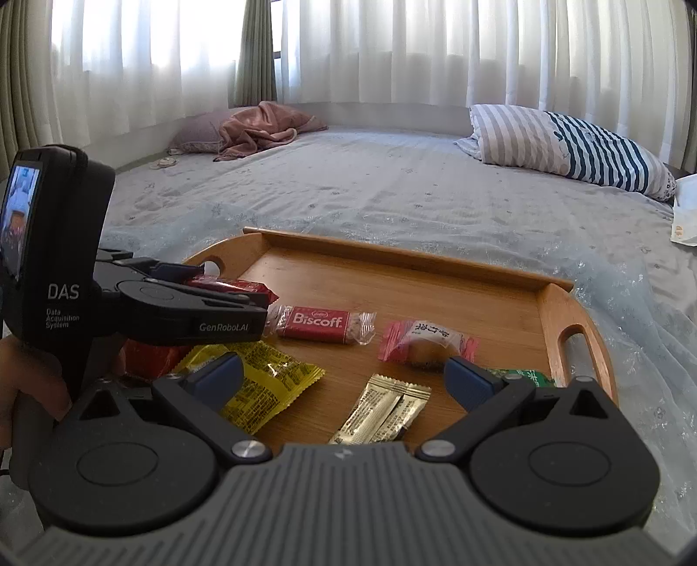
Query: Which one is less deep in the scene, the yellow packet located at <265, 379> or the point at <551, 94>? Answer in a sentence.
Result: Of the yellow packet located at <265, 379> and the point at <551, 94>, nearest the camera position is the yellow packet located at <265, 379>.
Query: From this vantage point, how far off is the point at <292, 216>? No need to be exact. Answer in a sentence.
Result: Measured from the camera, the point at <292, 216> is 19 inches away.
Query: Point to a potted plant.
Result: No potted plant in view, so I can't say.
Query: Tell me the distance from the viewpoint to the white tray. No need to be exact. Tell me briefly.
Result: The camera can't see the white tray from here.
Query: How far back from the lens is the pink wrapped cake? No need to be exact. Answer in a sentence.
Result: Seen from the camera, the pink wrapped cake lies at a depth of 8 inches.
Query: Where along the depth axis is the striped folded duvet, counting from the camera? No need to be exact. Answer in a sentence.
Result: The estimated depth of the striped folded duvet from the camera is 33 inches.
Query: Find a red Biscoff pack and give the pixel.
Result: <320, 322>
